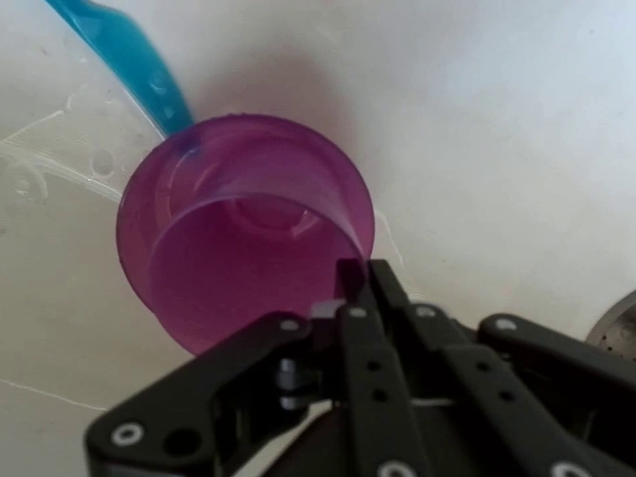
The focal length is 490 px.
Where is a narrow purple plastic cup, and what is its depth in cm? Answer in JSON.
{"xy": [246, 211], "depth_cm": 26.4}
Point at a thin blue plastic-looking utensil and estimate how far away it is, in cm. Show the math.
Pixel: (107, 30)
Endpoints: (111, 69), (146, 38)
Size in pixels = √((146 - 111)² + (69 - 38)²) = 47 px
Physical size ≈ 2.3 cm
Depth = focal length · physical size / size in pixels = 490 · 2.3 / 47 = 24.0 cm
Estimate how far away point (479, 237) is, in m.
0.28
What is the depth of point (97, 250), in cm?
27.8
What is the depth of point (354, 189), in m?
0.22
